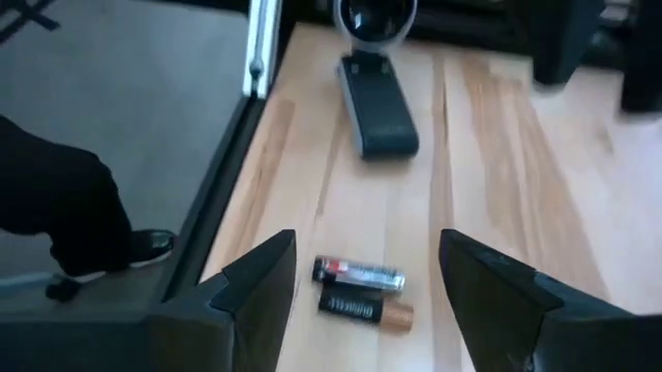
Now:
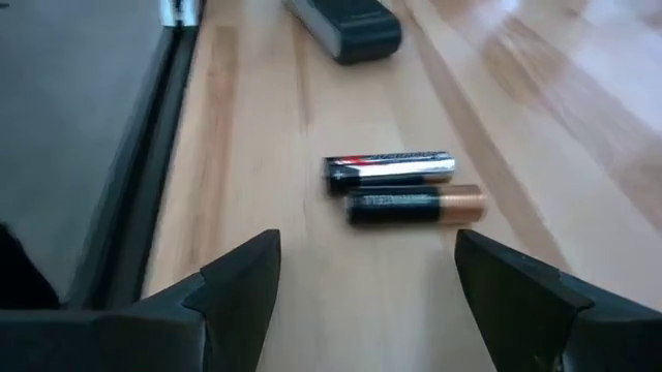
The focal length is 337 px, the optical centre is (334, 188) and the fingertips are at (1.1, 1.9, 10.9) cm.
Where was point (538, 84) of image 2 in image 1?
[523, 205]
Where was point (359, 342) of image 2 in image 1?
out of view
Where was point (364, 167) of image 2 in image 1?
[339, 274]
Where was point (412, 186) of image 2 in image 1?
[367, 297]
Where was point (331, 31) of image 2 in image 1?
[359, 134]
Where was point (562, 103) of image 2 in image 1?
[533, 227]
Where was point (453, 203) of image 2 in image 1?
[389, 319]
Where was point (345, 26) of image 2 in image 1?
[371, 133]
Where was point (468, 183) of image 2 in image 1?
[408, 303]
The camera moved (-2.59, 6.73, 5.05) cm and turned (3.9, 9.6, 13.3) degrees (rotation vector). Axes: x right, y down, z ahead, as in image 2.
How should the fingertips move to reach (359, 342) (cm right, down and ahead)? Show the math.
Same point in image 1: out of view, so can't triangulate
Depth by eye ≈ 9.7 cm
Right of the camera = (x - centre x) * depth / focal length = (359 - 334) * 9.7 / 337 = 0.7 cm
Down from the camera = (y - centre y) * depth / focal length = (342 - 188) * 9.7 / 337 = 4.4 cm
From the fingertips = (right, down, depth) - fingertips = (0.7, 4.4, 9.7) - (1.1, 1.9, 10.9) = (-0.4, 2.5, -1.2) cm
Between the fingers? no
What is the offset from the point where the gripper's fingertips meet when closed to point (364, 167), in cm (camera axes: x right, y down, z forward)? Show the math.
Same point in image 1: (339, 274)
Lens distortion: small
With the camera's turn undone = (339, 274) rotated by (-3.9, -9.6, -13.3) degrees = (305, 302)
Shift in y = 302 - 167 = 135 px
Pixels from centre = 302 - 188 = 114 px
Depth = (focal length * move down - pixels from centre * move ahead) / shift = (337 * 6.73 - 114 * 5.05) / 135 = (2268.01 - 575.7) / 135 = 1692.31 / 135 = 12.5 cm
Right of the camera = (x - centre x) * depth / focal length = (364 - 334) * 12.5 / 337 = 1.1 cm
Down from the camera = (y - centre y) * depth / focal length = (167 - 188) * 12.5 / 337 = -0.8 cm
From the fingertips = (right, down, depth) - fingertips = (1.1, -0.8, 12.5) - (1.1, 1.9, 10.9) = (0.0, -2.7, 1.6) cm
Between the fingers? no
